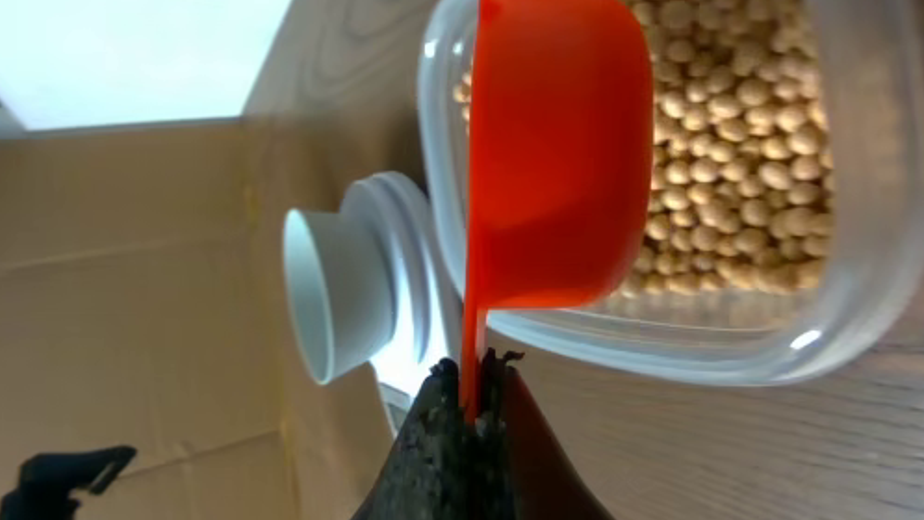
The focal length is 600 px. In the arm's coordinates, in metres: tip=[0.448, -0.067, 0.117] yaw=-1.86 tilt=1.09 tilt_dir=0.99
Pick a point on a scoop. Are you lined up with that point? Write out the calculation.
Scoop: pixel (563, 67)
Where the gripper would land if lowered straight down: (725, 348)
Error right in the picture ≈ 0.000 m
Error up in the picture ≈ 0.055 m
Picture right, in the arm's axes = (cos(yaw), sin(yaw)) = (cos(-1.86), sin(-1.86)) = (-0.285, -0.958)
Picture up, in the arm's axes = (-sin(yaw), cos(yaw)) = (0.958, -0.285)
Move = error right * picture right + error up * picture up = 0.000 * (-0.285, -0.958) + 0.055 * (0.958, -0.285) = (0.053, -0.016) m
New position = tip + move = (0.448, -0.067) + (0.053, -0.016) = (0.501, -0.083) m
Distance to move = sqrt(0.053^2 + (-0.016)^2) = 0.055 m
Lined up (within 0.02 m)? 0.055 >= 0.02, so no
